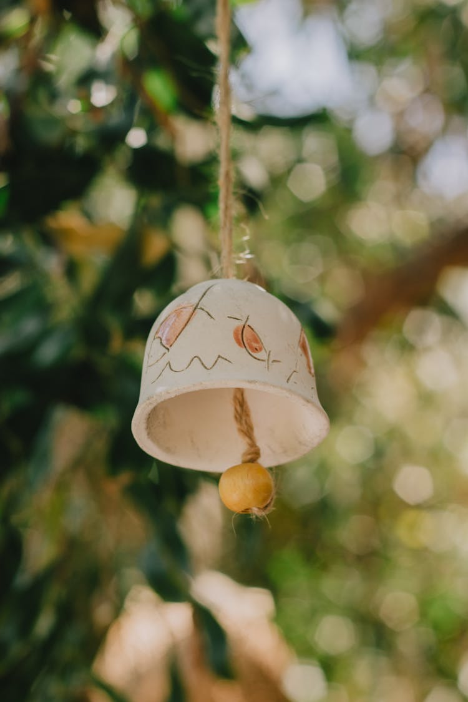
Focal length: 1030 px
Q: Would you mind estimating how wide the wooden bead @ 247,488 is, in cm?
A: roughly 2.1 cm
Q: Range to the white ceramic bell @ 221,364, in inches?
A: roughly 14.6 in
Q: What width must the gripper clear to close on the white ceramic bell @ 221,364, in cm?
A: roughly 7.3 cm
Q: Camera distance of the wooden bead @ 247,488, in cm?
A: roughly 37.3 cm
